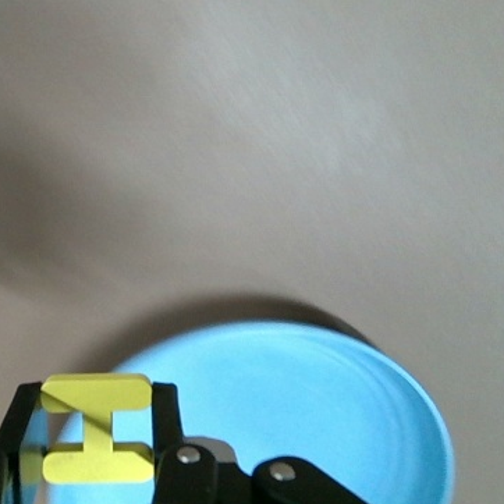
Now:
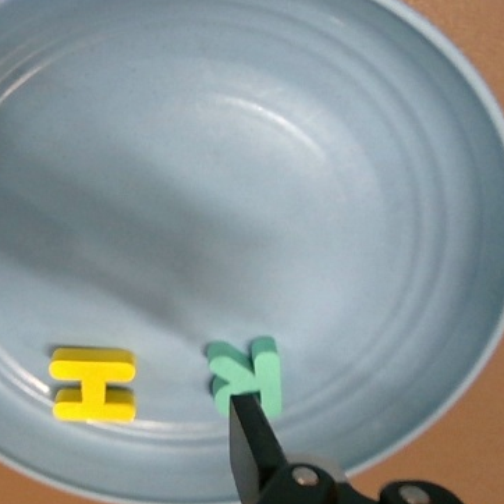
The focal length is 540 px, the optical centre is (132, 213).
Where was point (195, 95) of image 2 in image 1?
[254, 378]
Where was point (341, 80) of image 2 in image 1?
[337, 375]
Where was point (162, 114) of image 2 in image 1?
[234, 387]
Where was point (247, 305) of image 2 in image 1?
hidden
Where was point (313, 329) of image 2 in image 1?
out of view
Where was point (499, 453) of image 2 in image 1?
out of view
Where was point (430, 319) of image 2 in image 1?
out of view
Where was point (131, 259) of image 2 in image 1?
hidden
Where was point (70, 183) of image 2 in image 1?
hidden
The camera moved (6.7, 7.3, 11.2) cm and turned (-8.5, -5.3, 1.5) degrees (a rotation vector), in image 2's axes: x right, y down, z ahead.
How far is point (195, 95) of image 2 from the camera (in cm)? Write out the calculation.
Same point in image 1: (254, 378)
Lens distortion: small
With the camera's turn undone = (254, 378) rotated by (8.5, 5.3, -1.5) degrees = (306, 293)
Parallax in y = 293 − 95 = 198 px
Pixels from centre = 293 − 213 = 80 px
Depth = (focal length × move down − pixels from centre × move ahead) ÷ parallax = (540 × 7.3 − 80 × 11.2) ÷ 198 = (3942 − 896) ÷ 198 = 3046 ÷ 198 = 15.4 cm
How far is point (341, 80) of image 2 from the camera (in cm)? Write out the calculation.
Same point in image 1: (337, 375)
Lens distortion: small
With the camera's turn undone = (337, 375) rotated by (8.5, 5.3, -1.5) degrees = (392, 289)
Parallax in y = 289 − 80 = 209 px
Pixels from centre = 289 − 213 = 76 px
Depth = (focal length × move down − pixels from centre × move ahead) ÷ parallax = (540 × 7.3 − 76 × 11.2) ÷ 209 = (3942 − 851.2) ÷ 209 = 3090.8 ÷ 209 = 14.8 cm
